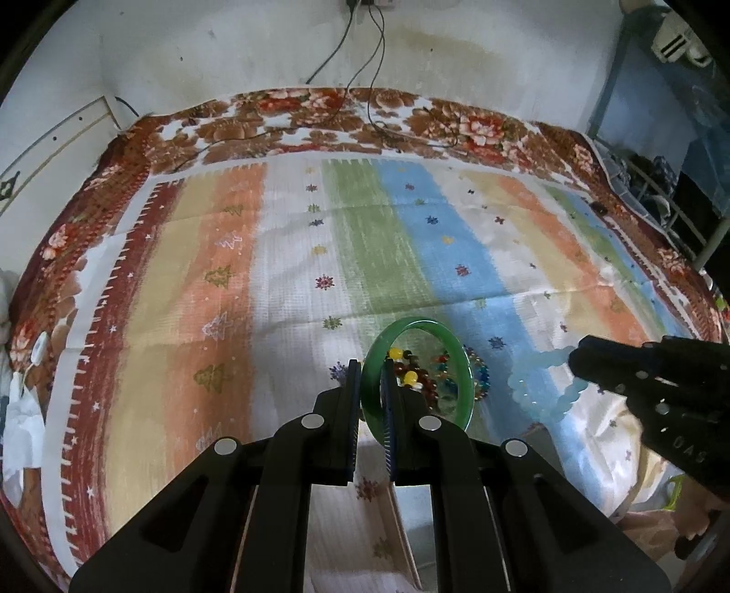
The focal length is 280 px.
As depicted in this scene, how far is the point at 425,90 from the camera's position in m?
0.804

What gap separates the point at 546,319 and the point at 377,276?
0.253 metres

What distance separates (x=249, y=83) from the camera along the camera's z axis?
2.231ft

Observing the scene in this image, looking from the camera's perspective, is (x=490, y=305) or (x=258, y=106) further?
(x=258, y=106)

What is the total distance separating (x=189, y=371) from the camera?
0.788 feet

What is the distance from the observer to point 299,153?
54.9 centimetres

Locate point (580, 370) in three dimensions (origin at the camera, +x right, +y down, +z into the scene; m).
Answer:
(0.119, 0.039, 0.122)

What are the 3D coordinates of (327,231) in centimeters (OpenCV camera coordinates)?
(-6.2, -10.2, 39.9)

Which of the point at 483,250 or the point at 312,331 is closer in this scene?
the point at 312,331

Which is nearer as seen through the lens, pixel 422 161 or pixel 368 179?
pixel 368 179

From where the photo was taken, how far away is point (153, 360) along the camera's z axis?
0.782ft

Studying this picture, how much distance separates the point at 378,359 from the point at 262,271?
26.4 centimetres

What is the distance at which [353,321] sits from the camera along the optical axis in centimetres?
30.8

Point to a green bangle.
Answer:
(461,360)

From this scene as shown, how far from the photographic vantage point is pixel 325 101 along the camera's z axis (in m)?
0.732

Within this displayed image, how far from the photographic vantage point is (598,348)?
0.385ft

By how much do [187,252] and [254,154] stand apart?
32.7 cm

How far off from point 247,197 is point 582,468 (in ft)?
2.058
